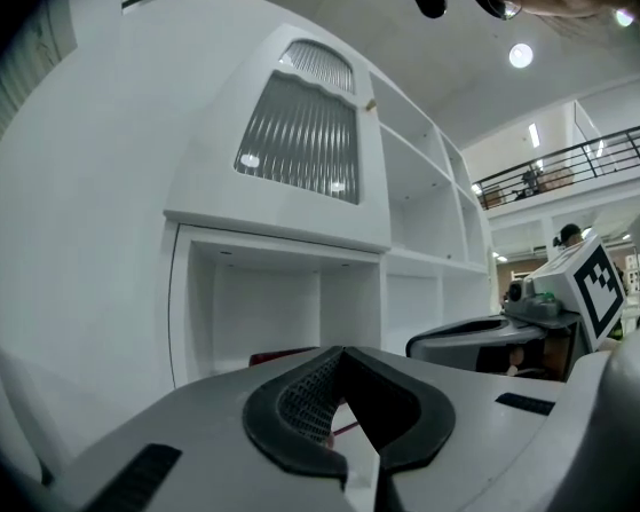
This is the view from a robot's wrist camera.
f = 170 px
Depth to the surface at (x=338, y=338), please. (in cm) Answer in a sentence. Its depth is about 34.8 cm.
Give me the depth of the surface at (x=282, y=236). (in cm) Tell me briefly. Roughly 20.1 cm from the viewpoint.
I'd like to know which is nearer the camera: the surface at (x=496, y=210) or the surface at (x=411, y=219). Answer in a sentence. It's the surface at (x=411, y=219).
From this vantage point, how far off is the surface at (x=405, y=291), in cm? Answer in a sentence. It's about 64.1 cm away.
How far apart, point to point, are the surface at (x=427, y=310) and the surface at (x=338, y=338), in cm? Tell me briefly. Somewhere around 58.7 cm.
From the surface at (x=282, y=236), how far is the surface at (x=409, y=139), in cm? Answer in a sentence. The distance is about 82.0 cm.
Camera distance of the surface at (x=427, y=310), in cm? Answer in a sentence. It's about 69.8 cm away.
